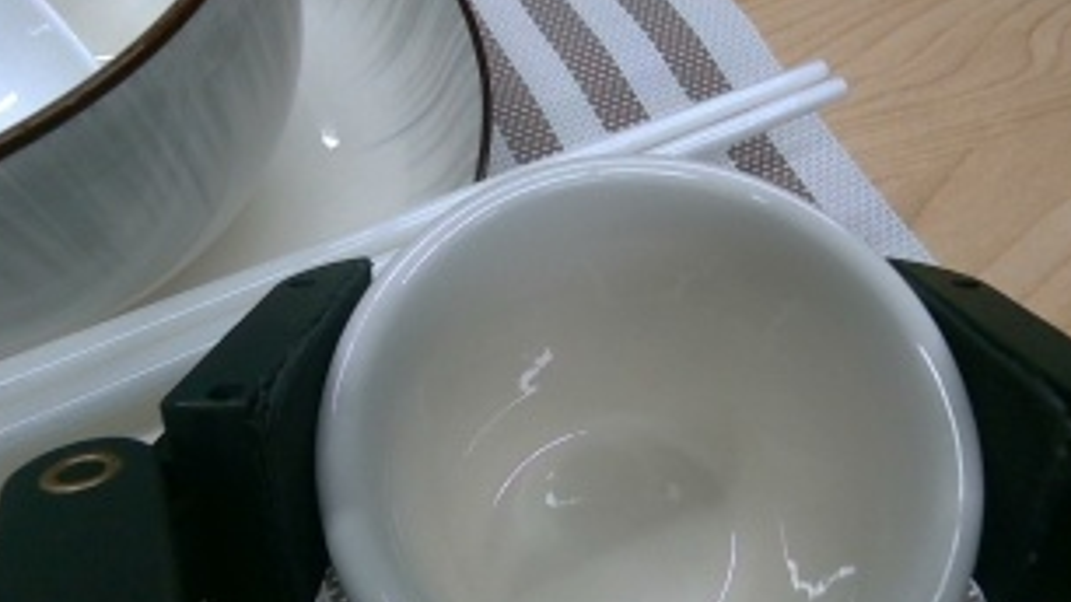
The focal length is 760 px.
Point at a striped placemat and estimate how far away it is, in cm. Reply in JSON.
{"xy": [621, 40], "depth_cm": 19.3}
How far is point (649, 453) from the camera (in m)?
0.106
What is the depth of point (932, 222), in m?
0.171
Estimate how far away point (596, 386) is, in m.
0.105
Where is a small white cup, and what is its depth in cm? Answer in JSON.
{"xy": [652, 453], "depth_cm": 10.6}
